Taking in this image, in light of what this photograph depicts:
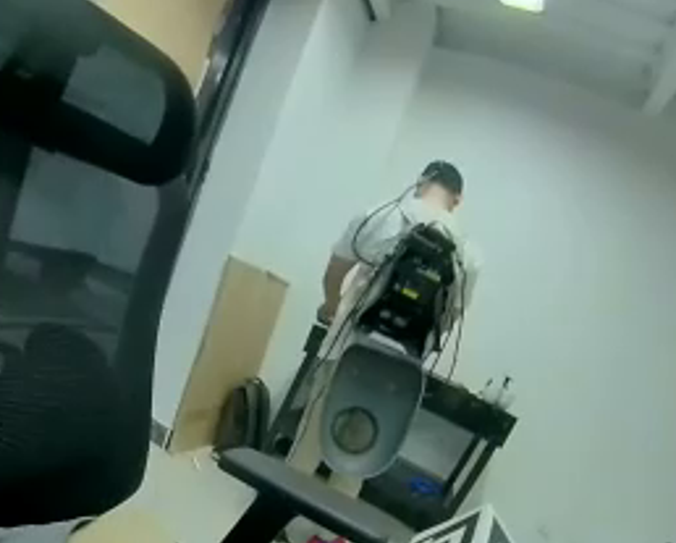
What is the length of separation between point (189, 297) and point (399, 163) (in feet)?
4.762

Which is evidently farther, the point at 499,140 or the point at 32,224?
the point at 499,140

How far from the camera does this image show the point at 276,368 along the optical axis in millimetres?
2380

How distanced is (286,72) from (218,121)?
398 millimetres

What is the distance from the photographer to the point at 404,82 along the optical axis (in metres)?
2.484

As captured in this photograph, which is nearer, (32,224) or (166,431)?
(32,224)

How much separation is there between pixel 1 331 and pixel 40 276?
83 millimetres

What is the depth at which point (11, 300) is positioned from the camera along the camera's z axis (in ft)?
1.109

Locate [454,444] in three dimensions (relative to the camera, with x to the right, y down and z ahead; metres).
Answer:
(0.626, 0.824, 1.930)

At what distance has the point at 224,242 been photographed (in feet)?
6.036

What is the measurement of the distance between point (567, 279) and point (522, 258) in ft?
0.839

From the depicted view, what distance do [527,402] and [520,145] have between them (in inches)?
54.53

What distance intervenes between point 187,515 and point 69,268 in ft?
4.461

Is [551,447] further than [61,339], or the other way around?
[551,447]

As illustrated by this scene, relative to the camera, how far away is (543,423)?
6.672 ft

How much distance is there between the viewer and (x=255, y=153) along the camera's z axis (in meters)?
1.893

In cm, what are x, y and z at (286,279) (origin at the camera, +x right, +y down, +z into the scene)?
(-29.1, 4.0, 236.2)

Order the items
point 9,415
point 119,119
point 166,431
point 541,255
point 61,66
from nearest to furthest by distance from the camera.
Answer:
point 9,415 → point 61,66 → point 119,119 → point 166,431 → point 541,255

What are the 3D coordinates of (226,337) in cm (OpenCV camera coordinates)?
(-55.0, 31.6, 194.4)

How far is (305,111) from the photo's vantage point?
208.6 centimetres

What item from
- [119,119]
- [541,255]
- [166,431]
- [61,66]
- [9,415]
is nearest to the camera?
[9,415]

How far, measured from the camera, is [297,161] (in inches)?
83.99

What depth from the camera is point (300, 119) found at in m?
2.055
